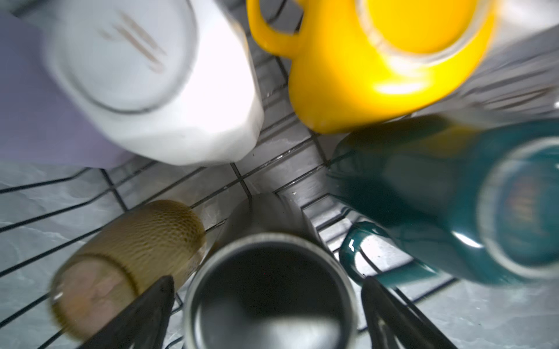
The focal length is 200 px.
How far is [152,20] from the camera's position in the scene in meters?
0.063

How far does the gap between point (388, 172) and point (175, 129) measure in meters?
0.101

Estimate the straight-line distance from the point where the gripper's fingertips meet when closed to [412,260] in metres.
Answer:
0.080

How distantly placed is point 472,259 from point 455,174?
30 millimetres

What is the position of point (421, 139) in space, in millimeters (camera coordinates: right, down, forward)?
(72, -16, 91)

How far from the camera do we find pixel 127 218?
0.138 metres

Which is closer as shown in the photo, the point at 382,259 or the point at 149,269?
the point at 149,269

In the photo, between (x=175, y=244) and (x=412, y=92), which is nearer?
(x=412, y=92)

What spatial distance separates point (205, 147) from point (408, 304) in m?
0.271

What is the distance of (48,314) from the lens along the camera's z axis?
216mm

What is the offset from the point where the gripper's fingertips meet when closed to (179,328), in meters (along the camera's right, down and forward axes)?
(-0.098, 0.107, 0.123)

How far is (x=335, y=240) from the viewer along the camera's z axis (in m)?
0.212

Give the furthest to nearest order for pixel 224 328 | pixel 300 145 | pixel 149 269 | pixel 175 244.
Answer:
pixel 300 145
pixel 175 244
pixel 149 269
pixel 224 328

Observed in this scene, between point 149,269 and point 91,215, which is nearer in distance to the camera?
point 149,269

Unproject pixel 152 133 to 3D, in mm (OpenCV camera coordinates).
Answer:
(-41, -14, 70)

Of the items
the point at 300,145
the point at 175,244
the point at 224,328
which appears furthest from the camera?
the point at 300,145

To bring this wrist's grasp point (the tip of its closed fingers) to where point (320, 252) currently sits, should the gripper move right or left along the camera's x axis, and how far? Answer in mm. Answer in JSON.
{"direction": "right", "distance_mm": 24}

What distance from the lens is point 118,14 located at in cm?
6.3

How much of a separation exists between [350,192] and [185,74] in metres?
0.122

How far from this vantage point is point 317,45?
0.086 meters

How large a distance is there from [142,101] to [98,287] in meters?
0.102

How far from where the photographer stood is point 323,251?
0.280 feet

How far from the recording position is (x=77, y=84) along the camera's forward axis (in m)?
0.064

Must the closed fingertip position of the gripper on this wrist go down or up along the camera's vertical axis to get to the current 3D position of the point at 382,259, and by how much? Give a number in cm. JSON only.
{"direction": "down", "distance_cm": 3.5}

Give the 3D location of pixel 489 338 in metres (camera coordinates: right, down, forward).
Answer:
(0.255, 0.174, 0.224)

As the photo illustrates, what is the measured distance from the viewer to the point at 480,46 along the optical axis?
0.079 meters

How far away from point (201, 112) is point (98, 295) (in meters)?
0.112
